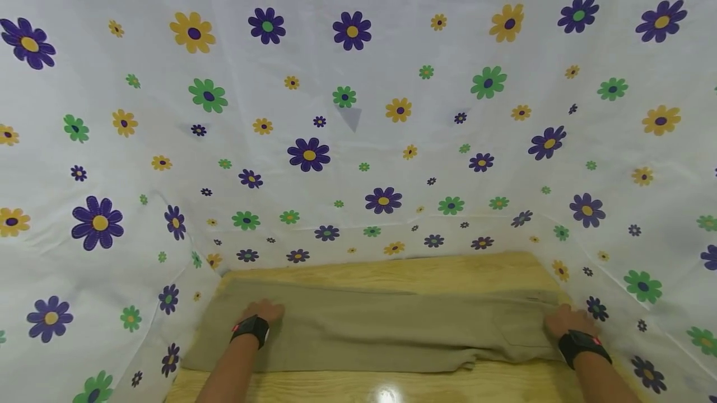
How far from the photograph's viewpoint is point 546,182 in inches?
30.65

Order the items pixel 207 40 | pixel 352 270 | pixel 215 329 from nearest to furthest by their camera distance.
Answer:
pixel 207 40, pixel 215 329, pixel 352 270

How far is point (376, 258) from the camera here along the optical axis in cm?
94.1

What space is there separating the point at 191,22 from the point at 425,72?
43.4cm

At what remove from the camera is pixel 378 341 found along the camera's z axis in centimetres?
67.9

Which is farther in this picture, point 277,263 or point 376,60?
point 277,263

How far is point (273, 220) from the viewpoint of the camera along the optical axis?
79.4 cm

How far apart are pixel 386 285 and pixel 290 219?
354mm

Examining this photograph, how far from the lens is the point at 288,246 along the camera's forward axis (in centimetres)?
86.4

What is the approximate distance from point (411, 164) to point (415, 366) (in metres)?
0.519

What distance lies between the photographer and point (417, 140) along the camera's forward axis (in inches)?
26.73

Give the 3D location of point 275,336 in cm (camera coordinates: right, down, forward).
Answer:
(-23.5, 37.4, 71.2)

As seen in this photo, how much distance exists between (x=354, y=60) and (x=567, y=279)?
0.820 m

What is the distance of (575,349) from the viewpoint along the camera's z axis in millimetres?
532

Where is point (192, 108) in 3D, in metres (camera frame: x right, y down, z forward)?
(-0.369, -0.215, 0.595)

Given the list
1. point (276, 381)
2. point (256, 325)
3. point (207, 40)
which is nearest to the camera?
point (207, 40)

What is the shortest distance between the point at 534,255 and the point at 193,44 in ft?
3.467

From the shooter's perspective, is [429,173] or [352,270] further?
[352,270]

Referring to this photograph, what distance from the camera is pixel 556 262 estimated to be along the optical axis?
2.697 feet

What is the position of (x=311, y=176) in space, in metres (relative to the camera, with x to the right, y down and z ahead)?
(-0.148, -0.069, 0.716)

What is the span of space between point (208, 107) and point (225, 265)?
0.569 m

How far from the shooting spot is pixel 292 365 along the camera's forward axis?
658 millimetres

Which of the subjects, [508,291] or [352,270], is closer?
[508,291]
